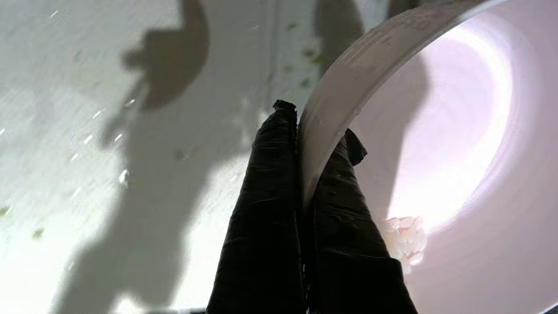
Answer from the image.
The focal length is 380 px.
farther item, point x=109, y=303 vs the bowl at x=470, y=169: point x=109, y=303
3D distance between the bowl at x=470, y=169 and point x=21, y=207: 0.353 metres
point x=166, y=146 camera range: 0.375 metres
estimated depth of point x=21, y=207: 0.333 metres
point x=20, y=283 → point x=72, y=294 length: 0.045 metres
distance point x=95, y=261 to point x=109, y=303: 0.045 metres
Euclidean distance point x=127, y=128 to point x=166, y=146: 0.040 metres
